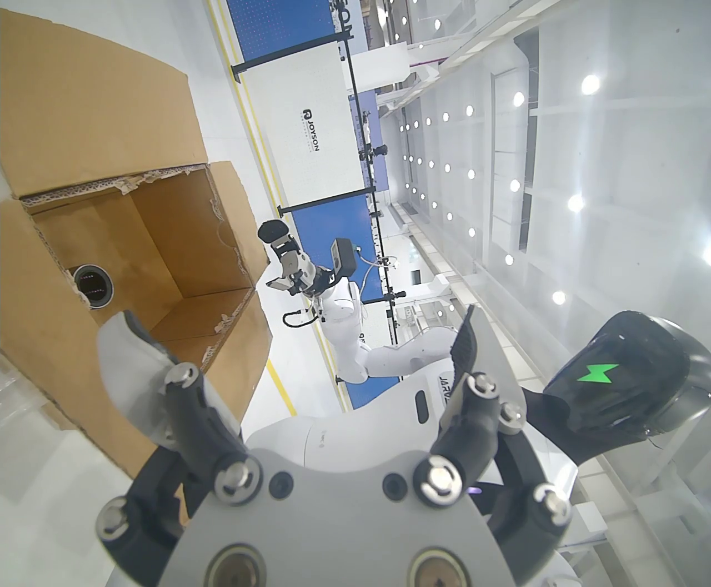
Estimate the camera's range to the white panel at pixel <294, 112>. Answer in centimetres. 259.0 cm or so.
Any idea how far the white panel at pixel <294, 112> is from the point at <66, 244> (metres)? About 2.891 m, straight-line.
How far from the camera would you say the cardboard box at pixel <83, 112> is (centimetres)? The camera is 19.5 cm from the cardboard box at pixel <83, 112>.
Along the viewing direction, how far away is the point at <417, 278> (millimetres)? It's roughly 7552 mm from the lens.
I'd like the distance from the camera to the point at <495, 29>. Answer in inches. 153.5 in or so.
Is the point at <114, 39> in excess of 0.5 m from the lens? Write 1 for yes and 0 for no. 1
